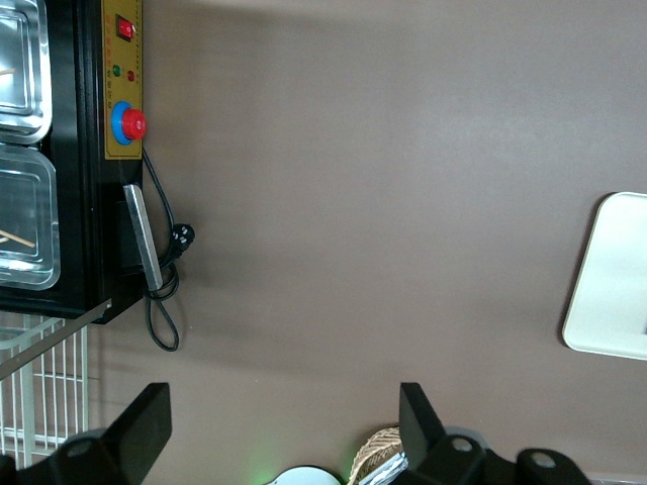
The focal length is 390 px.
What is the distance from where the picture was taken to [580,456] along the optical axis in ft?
2.158

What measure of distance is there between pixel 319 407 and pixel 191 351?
0.793ft

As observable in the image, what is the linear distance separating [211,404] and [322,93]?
0.553 m

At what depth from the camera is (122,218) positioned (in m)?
0.531

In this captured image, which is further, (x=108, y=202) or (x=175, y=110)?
(x=175, y=110)

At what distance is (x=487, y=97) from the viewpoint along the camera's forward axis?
21.68 inches

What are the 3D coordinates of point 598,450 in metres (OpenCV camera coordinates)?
(0.457, 0.339, 0.654)

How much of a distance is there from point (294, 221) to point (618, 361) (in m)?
0.559

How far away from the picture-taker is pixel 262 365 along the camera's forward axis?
0.666 m

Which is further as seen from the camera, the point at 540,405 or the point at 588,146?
the point at 540,405

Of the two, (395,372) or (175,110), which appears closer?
(175,110)

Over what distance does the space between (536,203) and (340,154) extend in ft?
0.981

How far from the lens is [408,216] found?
59.4 cm

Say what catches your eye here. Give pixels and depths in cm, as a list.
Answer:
- cream tray (612, 283): 59.0 cm

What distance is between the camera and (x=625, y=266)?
1.912 feet

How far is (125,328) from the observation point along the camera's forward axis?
67.6 centimetres

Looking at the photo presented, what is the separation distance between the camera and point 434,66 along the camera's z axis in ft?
1.792

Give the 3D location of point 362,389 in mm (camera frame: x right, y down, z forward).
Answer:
(61, 240, 662)
